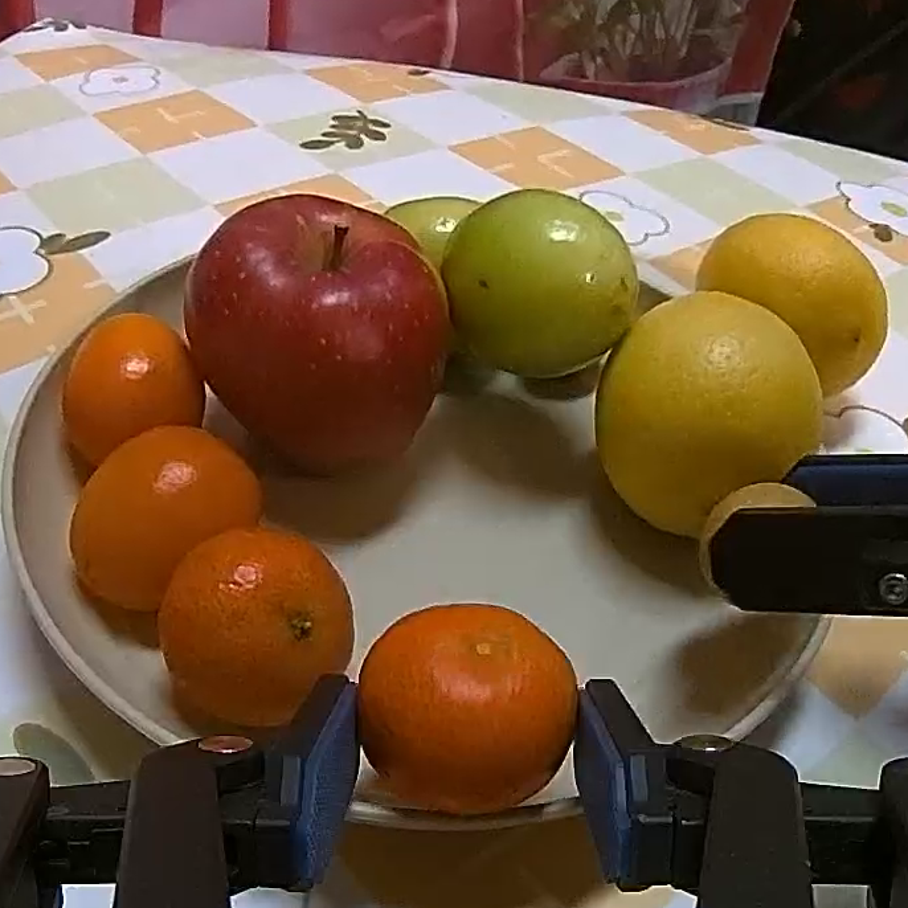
[request] Turn the picture upside down. Is the red apple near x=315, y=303 now to the left or right of the mandarin near x=167, y=489?
(A) right (B) left
[reply] (B) left
[request] If the red apple slid sideways at a constant speed, which way, right or left, would get it out of the photo sooner?
(A) left (B) right
[reply] (A) left
